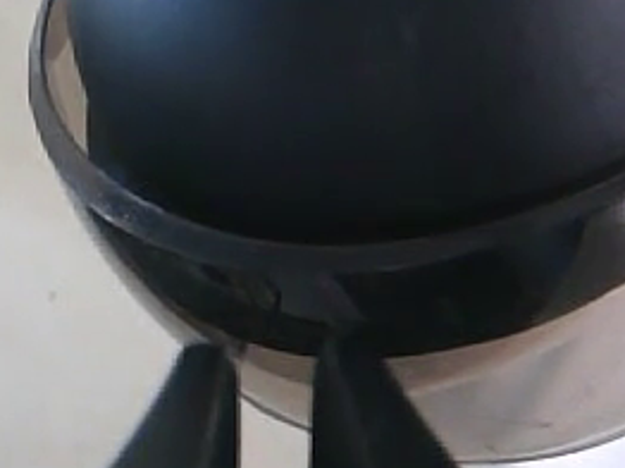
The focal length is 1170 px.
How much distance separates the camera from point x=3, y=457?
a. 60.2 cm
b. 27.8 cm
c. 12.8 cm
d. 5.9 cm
a
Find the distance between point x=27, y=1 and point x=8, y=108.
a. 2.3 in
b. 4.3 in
b
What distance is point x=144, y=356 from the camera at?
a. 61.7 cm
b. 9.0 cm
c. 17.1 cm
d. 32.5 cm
a
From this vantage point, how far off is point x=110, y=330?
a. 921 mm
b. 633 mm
b
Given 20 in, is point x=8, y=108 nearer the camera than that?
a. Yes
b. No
b
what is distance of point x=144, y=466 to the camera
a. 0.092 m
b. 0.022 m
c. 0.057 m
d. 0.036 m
a
